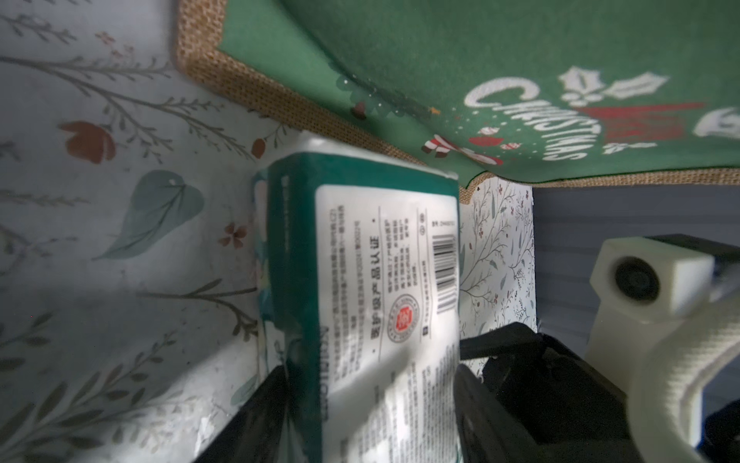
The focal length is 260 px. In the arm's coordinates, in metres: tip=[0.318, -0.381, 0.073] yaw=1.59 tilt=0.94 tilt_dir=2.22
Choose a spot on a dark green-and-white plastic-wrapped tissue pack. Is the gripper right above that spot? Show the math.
Dark green-and-white plastic-wrapped tissue pack: at (380, 281)
Spot straight below the gripper: (370, 378)
Gap right in the image ≈ -0.003 m
Gap up in the image ≈ 0.034 m
Image right, in the arm's axes = (cos(yaw), sin(yaw)) = (cos(1.59), sin(1.59)) = (-0.019, 1.000)
Image up, in the arm's axes = (-sin(yaw), cos(yaw)) = (-1.000, -0.019)
Move = gap right · image right + gap up · image up = -0.003 · (-0.019, 1.000) + 0.034 · (-1.000, -0.019) = (-0.034, -0.004) m
Goal = tip + move = (0.318, -0.381) + (-0.034, -0.004) = (0.284, -0.385) m
Distance to move = √((-0.034)² + (-0.004)²) = 0.034 m
Lined up (within 0.02 m)? 0.034 ≥ 0.02, so no
